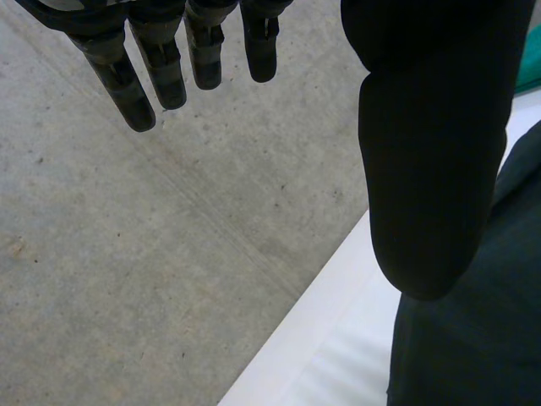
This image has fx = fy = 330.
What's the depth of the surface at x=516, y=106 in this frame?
527 millimetres
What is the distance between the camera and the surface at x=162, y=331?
552 millimetres
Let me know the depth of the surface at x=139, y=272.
555 millimetres
